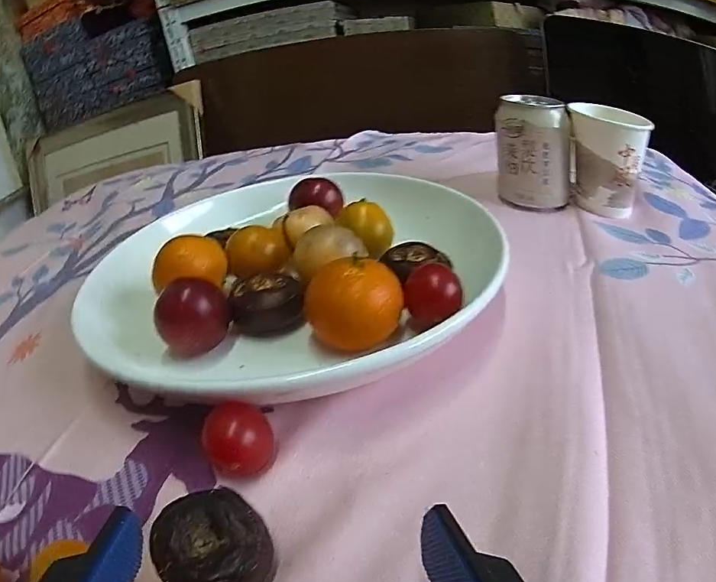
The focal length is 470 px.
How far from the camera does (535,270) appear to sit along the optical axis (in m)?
0.29

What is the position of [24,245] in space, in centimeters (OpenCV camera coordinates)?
(-40.1, -7.8, 47.5)

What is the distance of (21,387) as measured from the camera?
0.775 ft

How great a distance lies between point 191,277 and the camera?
22.3cm

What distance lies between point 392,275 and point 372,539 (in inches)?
4.59

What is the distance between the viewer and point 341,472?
0.17m

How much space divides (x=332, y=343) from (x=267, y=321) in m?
0.04

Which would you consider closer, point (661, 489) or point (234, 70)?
point (661, 489)

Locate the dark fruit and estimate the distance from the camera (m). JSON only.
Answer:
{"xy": [214, 551], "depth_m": 0.121}

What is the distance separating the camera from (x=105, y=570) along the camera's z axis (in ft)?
0.25

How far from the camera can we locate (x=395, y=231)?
33.2 cm

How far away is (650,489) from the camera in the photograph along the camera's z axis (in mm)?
144

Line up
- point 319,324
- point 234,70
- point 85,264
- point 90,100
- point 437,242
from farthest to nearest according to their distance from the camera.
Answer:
point 90,100
point 234,70
point 85,264
point 437,242
point 319,324

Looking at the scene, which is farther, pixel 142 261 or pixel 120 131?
pixel 120 131

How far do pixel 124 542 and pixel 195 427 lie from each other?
0.366 feet

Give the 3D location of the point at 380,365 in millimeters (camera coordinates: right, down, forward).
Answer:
(9, 27, 173)

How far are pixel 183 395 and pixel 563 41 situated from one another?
1.06m

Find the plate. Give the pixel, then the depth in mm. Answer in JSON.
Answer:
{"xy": [474, 298], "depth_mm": 217}

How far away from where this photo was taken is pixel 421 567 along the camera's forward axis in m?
0.13
